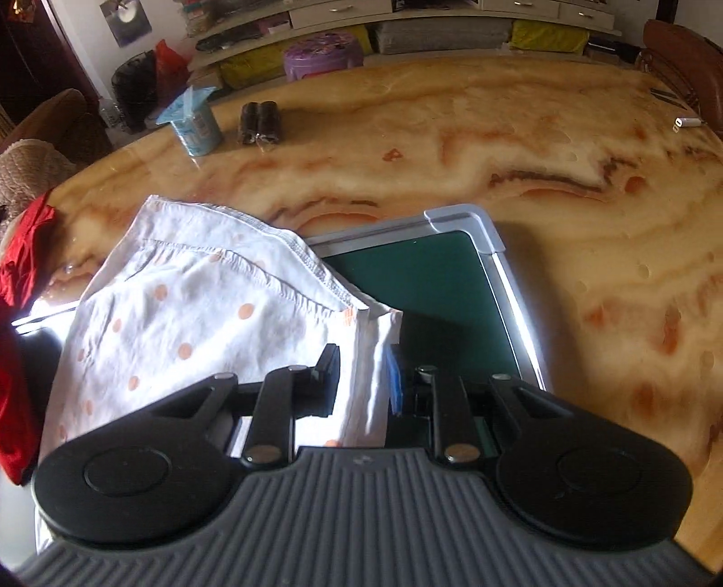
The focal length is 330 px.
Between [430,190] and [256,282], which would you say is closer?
[256,282]

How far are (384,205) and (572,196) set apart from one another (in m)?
0.170

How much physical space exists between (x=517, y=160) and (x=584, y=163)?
78mm

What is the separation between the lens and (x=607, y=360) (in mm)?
181

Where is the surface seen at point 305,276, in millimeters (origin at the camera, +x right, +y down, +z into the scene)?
(-39, -2, 224)

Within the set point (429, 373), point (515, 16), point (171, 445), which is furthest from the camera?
point (515, 16)

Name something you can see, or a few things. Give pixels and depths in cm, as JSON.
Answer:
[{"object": "marble table", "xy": [497, 149], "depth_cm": 29.1}, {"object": "white dotted cloth", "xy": [190, 307], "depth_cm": 22.5}, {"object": "blue paper cup", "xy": [194, 122], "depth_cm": 31.4}]

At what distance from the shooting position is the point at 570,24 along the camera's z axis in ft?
3.730

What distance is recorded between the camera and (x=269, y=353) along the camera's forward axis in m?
0.201

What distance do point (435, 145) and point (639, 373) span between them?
26.5 centimetres

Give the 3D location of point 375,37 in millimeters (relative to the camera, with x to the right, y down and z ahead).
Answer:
(57, -1169, 1328)

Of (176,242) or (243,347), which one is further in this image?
(176,242)

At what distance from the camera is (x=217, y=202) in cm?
30.2

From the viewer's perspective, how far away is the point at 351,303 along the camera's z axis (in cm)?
20.8

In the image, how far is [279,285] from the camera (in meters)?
0.224

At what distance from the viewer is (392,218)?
0.261 m

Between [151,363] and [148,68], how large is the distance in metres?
1.856

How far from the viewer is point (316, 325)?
8.14 inches
